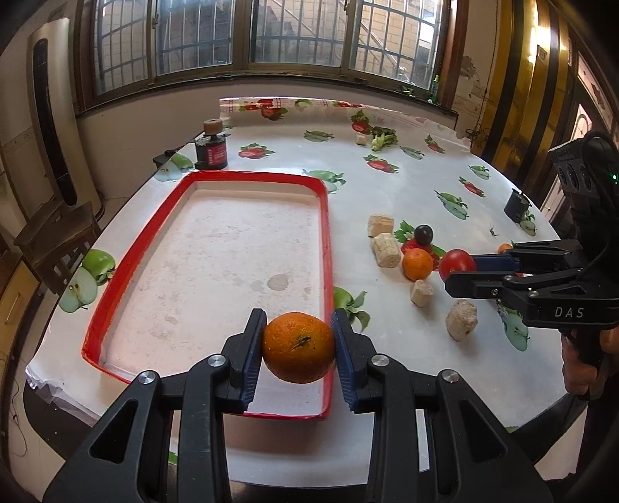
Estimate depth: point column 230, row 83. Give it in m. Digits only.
1.085
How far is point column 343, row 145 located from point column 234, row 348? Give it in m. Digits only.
0.544
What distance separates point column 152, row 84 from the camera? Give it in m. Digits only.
1.074
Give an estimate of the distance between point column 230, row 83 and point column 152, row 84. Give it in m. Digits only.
0.608
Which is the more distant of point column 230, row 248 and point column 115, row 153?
point column 115, row 153
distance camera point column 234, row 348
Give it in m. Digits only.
0.090
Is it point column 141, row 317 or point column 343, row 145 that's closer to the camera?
point column 141, row 317
